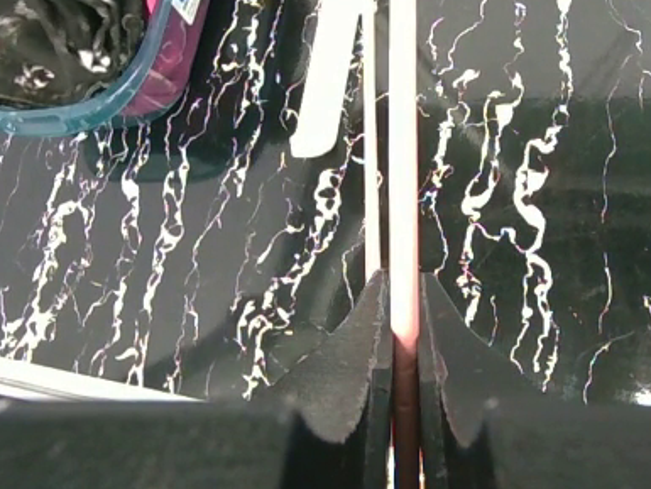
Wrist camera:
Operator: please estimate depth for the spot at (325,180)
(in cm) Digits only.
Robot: 56.2
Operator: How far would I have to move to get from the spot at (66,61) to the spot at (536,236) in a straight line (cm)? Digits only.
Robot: 41.9
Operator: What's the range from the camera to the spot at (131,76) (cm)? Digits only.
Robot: 58.6
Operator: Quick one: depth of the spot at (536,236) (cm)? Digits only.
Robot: 46.5
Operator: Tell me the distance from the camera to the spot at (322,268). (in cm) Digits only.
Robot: 54.2
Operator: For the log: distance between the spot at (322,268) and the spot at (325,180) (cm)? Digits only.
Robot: 7.6
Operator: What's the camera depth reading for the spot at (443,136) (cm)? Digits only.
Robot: 52.1
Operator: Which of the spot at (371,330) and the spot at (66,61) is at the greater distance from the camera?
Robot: spot at (66,61)
